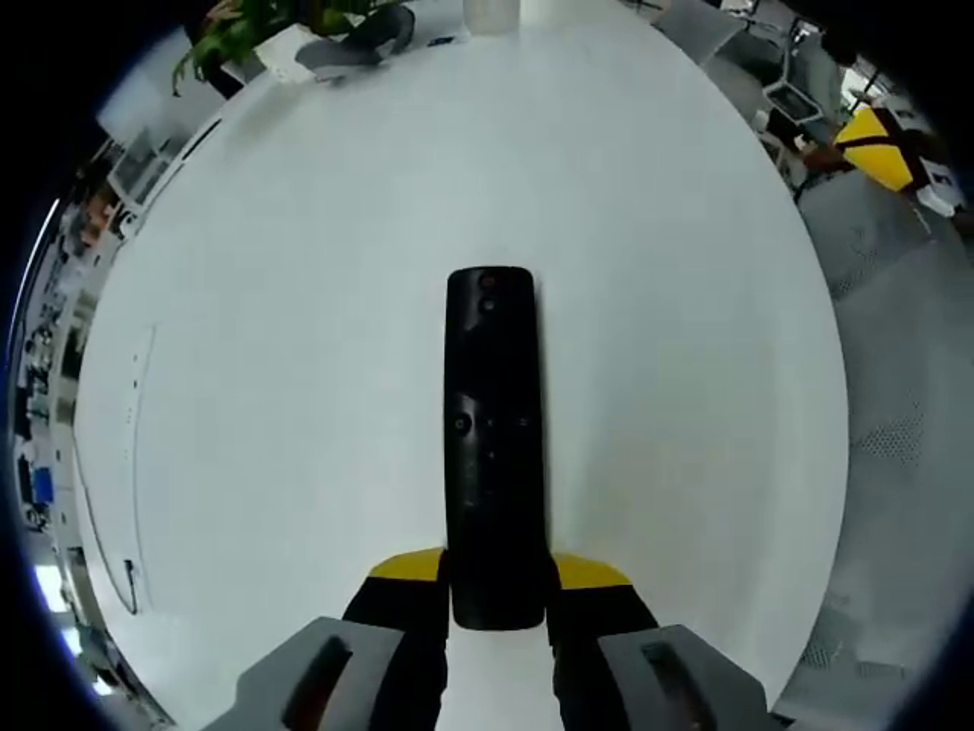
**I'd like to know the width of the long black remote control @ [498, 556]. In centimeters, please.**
about 4 centimeters

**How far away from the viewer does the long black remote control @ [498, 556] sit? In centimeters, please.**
about 11 centimeters

